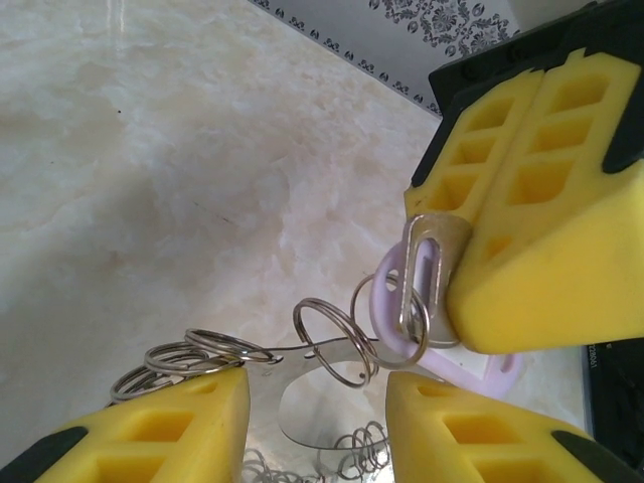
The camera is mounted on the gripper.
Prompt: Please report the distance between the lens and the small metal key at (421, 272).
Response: 7.1 cm

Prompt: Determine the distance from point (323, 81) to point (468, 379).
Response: 42.6 cm

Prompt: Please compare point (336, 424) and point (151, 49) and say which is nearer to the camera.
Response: point (336, 424)

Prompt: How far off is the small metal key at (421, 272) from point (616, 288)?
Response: 3.3 cm

